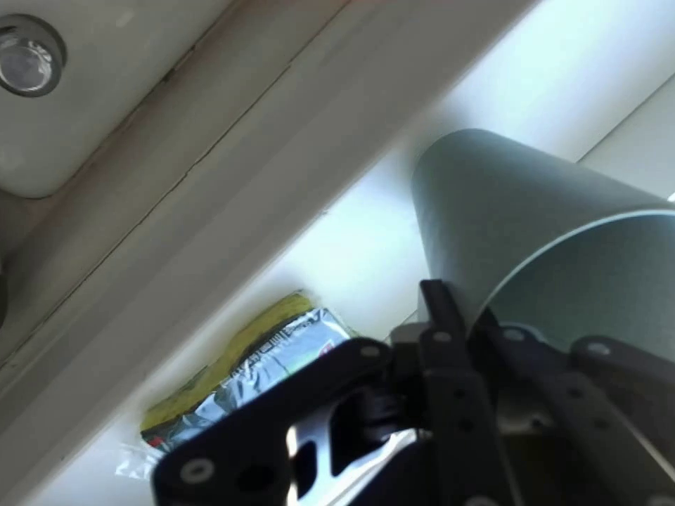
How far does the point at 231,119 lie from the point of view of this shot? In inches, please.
15.7
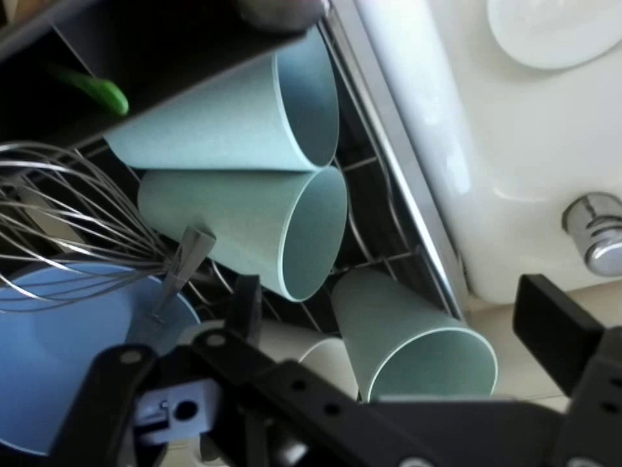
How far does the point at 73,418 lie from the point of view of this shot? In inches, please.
3.4
